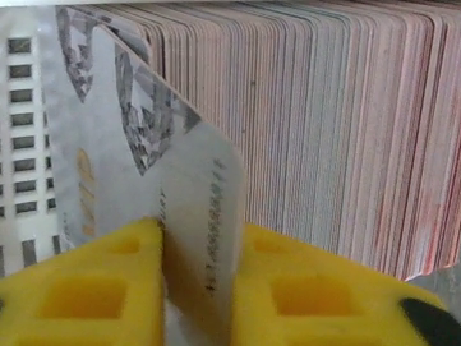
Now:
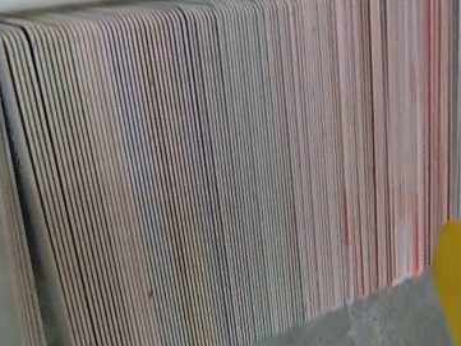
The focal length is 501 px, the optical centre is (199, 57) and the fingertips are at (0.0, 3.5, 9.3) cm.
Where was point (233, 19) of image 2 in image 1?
[324, 35]
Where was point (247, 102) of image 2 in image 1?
[322, 108]
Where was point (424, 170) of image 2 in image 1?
[449, 184]
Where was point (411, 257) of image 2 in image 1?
[424, 259]
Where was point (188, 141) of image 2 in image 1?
[271, 135]
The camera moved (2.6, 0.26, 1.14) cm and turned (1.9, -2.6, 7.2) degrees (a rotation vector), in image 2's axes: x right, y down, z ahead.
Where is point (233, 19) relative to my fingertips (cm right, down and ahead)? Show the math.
Match in image 1: (324, 35)
Lens distortion: small
Without the rotation = (324, 35) rotated by (-1.9, 2.6, -7.2) degrees = (345, 34)
Disparity in x = 345 − 233 = 112 px
Pixels from centre = 345 − 199 = 146 px
Depth = (focal length × move right − pixels from centre × move ahead) / disparity = (501 × 2.6 − 146 × 1.14) / 112 = (1302.6 − 166.44) / 112 = 1136.16 / 112 = 10.1 cm
Right of the camera = (x − centre x) × depth / focal length = (233 − 199) × 10.1 / 501 = 0.7 cm
Down from the camera = (y − centre y) × depth / focal length = (19 − 57) × 10.1 / 501 = -0.8 cm
Offset = (right, down, depth) − fingertips = (0.7, -0.8, 10.1) − (0.0, 3.5, 9.3) = (0.7, -4.3, 0.8) cm
Between the fingers? no
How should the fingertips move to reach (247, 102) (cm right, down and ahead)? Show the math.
Match in image 1: (322, 108)
Lens distortion: small
Without the rotation = (322, 108) rotated by (-1.9, 2.6, -7.2) degrees = (353, 108)
Disparity in x = 353 − 247 = 106 px
Pixels from centre = 353 − 199 = 154 px
Depth = (focal length × move right − pixels from centre × move ahead) / disparity = (501 × 2.6 − 154 × 1.14) / 106 = (1302.6 − 175.56) / 106 = 1127.04 / 106 = 10.6 cm
Right of the camera = (x − centre x) × depth / focal length = (247 − 199) × 10.6 / 501 = 1.0 cm
Down from the camera = (y − centre y) × depth / focal length = (102 − 57) × 10.6 / 501 = 1.0 cm
Offset = (right, down, depth) − fingertips = (1.0, 1.0, 10.6) − (0.0, 3.5, 9.3) = (1.0, -2.5, 1.3) cm
Between the fingers? no
